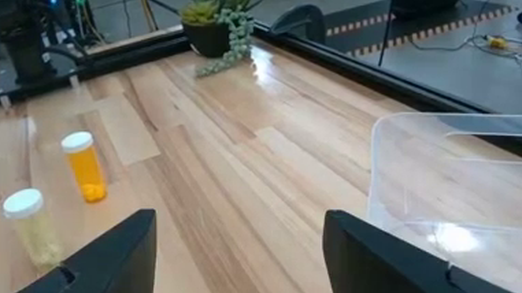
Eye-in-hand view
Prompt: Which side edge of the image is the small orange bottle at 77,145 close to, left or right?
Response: left

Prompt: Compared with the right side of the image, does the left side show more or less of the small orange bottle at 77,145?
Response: more

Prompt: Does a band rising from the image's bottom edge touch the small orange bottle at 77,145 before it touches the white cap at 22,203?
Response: no

